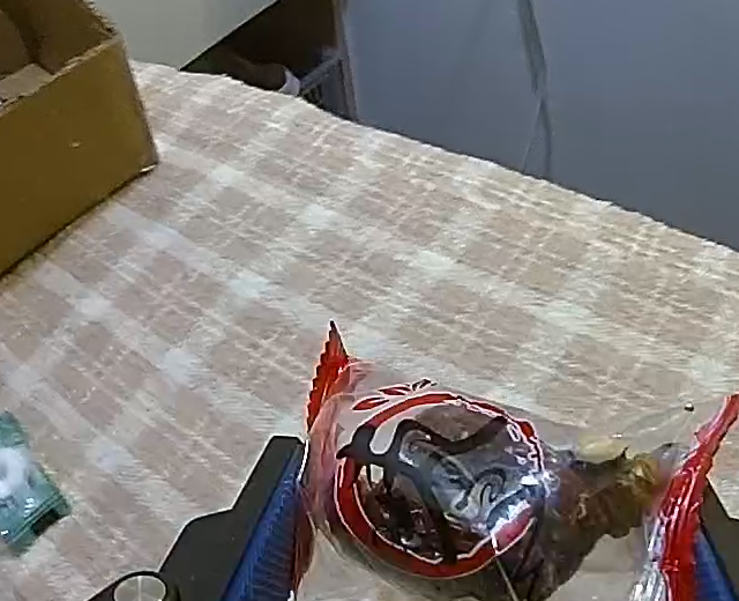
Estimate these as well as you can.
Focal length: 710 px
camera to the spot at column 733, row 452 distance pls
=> Maybe 0.180 meters.
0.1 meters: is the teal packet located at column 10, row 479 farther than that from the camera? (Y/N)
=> Y
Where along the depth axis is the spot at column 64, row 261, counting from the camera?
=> Its depth is about 0.265 meters.
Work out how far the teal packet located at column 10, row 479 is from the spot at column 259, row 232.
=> approx 0.125 meters
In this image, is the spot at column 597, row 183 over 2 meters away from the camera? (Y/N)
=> N
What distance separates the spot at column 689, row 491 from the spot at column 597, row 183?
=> Just about 0.685 meters.
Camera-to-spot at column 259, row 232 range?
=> It's roughly 0.260 meters from the lens.
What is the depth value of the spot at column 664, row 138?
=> 0.636 meters, roughly.
